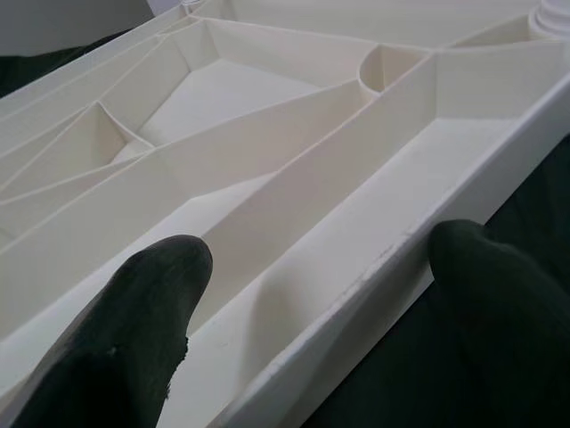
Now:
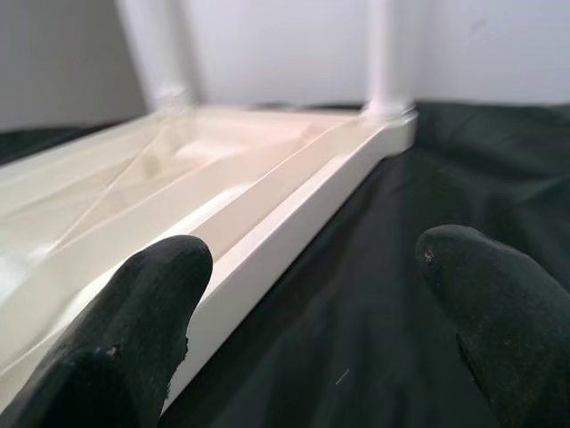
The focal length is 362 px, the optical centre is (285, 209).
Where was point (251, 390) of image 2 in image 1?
out of view
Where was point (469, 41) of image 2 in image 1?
out of view
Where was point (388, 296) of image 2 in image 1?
out of view
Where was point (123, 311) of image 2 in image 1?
on the gripper
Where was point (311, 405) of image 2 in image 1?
out of view
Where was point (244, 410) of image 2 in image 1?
out of view
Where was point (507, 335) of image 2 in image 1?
on the gripper
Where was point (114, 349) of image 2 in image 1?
on the gripper
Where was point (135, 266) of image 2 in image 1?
on the gripper
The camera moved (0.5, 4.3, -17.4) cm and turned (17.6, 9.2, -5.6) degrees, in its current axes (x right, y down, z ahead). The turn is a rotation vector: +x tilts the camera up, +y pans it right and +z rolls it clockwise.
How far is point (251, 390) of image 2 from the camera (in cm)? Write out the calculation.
Match in image 1: out of view, so can't triangulate
Estimated depth ≈ 15.7 cm
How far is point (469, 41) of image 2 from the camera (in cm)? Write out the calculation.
Match in image 1: out of view, so can't triangulate
Estimated depth ≈ 44.4 cm
